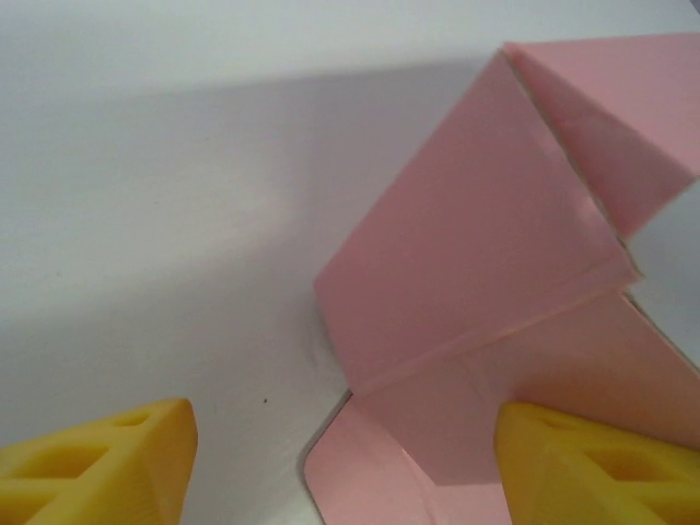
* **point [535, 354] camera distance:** 8.2 cm.
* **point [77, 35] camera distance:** 16.3 cm.
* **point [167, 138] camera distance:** 16.5 cm.
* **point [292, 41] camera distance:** 21.4 cm.
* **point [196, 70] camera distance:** 18.2 cm.
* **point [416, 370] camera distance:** 11.0 cm.
